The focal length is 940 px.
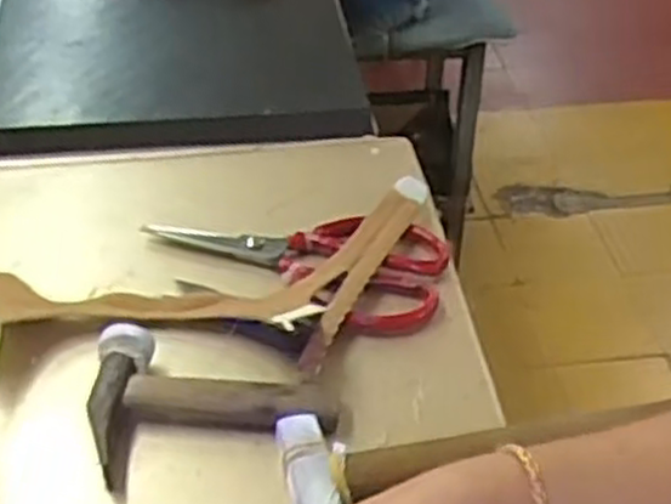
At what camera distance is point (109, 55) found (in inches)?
30.51

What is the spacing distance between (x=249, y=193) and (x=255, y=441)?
0.246 meters

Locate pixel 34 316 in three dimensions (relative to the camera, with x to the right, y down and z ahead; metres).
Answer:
(-0.174, 0.037, 0.546)

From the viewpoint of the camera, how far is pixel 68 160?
68.9 cm

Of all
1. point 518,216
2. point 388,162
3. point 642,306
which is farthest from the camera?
point 518,216

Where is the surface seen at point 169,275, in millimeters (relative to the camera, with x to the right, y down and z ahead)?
(-104, 14, 591)

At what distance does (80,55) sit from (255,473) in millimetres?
437

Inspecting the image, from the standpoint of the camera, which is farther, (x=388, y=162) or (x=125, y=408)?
(x=388, y=162)

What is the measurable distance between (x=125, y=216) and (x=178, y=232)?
54 mm

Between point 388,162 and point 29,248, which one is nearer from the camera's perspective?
point 29,248

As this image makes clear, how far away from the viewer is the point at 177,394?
0.499m

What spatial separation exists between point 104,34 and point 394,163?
0.286 m

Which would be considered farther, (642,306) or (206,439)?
(642,306)

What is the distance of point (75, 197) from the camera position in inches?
26.00

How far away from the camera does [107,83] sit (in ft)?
2.451

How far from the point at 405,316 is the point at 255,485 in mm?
146

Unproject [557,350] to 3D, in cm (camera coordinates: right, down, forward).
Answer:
(36.7, 16.3, 154.2)

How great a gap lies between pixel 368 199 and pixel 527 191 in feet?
4.046

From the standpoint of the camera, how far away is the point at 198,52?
2.705ft

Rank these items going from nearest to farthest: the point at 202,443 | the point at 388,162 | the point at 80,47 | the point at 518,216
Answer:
the point at 202,443
the point at 388,162
the point at 80,47
the point at 518,216

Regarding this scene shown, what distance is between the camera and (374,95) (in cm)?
169.6

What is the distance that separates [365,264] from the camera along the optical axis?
0.590 m

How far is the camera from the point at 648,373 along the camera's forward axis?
1520 millimetres
